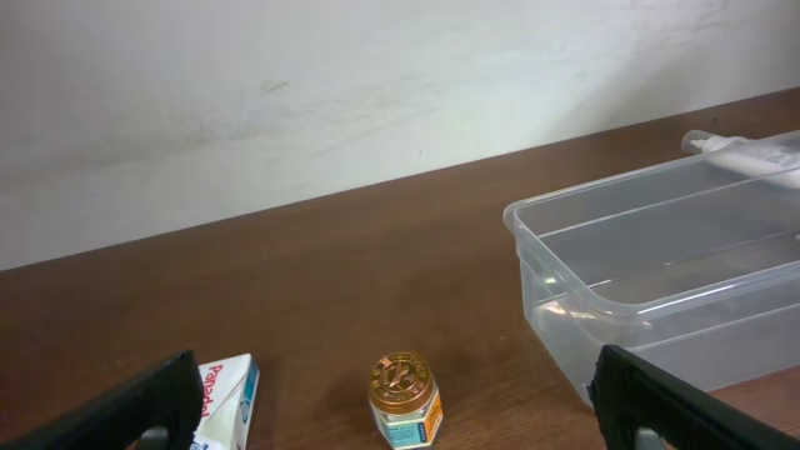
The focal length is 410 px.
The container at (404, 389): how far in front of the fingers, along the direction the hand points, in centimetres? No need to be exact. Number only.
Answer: 10
